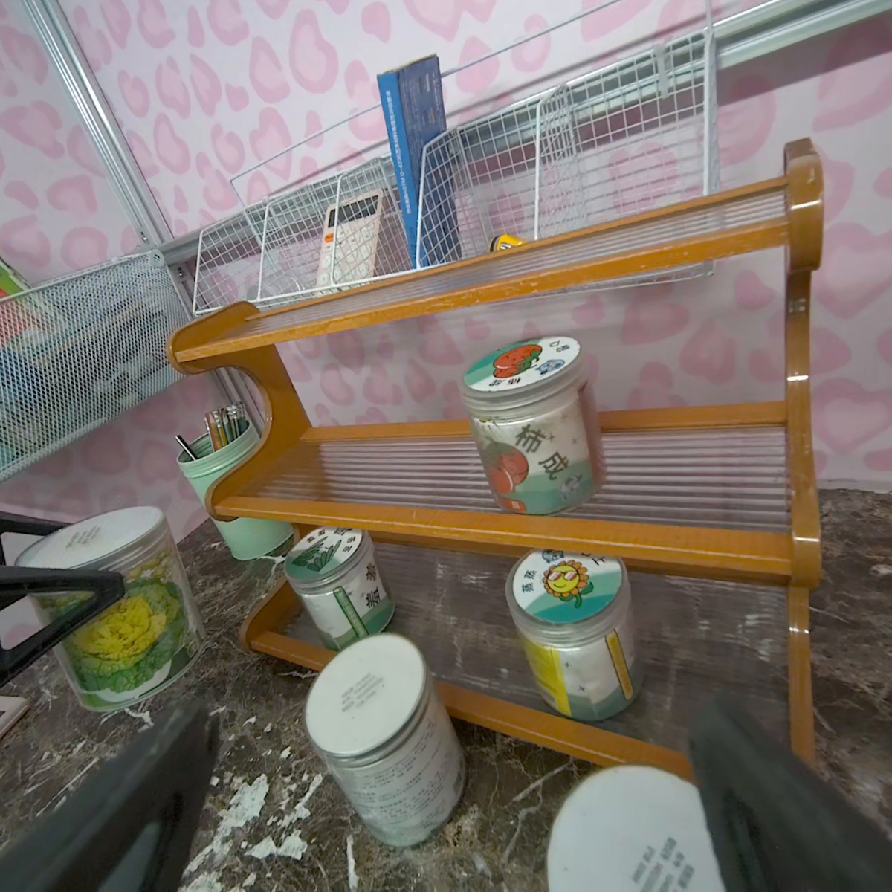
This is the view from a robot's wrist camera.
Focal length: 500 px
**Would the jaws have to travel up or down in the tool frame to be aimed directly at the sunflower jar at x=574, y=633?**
In the end effector's frame, pointing straight at the sunflower jar at x=574, y=633 requires the gripper to move down.

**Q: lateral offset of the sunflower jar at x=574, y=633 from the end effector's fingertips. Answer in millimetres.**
Approximately 81 mm right.

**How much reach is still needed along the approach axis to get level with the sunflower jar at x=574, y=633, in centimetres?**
Looks like 17.4 cm.

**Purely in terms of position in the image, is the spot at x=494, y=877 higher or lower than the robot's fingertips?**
In the image, the spot at x=494, y=877 appears lower than the robot's fingertips.

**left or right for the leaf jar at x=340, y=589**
Left.

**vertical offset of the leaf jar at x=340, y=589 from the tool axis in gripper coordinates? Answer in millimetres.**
The up/down move of the end effector in its own frame that lines it up with the leaf jar at x=340, y=589 is 222 mm down.

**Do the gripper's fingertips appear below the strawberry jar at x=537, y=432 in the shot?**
Yes.

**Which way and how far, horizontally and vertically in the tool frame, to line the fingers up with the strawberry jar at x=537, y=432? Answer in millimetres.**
The in-plane displacement from the gripper axis to the strawberry jar at x=537, y=432 amounts to 53 mm right and 39 mm down.

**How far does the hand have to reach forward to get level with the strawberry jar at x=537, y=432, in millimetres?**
About 211 mm.

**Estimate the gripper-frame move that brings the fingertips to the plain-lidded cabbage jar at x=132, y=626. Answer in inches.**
You'd move 7.8 in left, 5.7 in down and 6.7 in forward.

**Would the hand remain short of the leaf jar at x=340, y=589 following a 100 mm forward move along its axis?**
yes

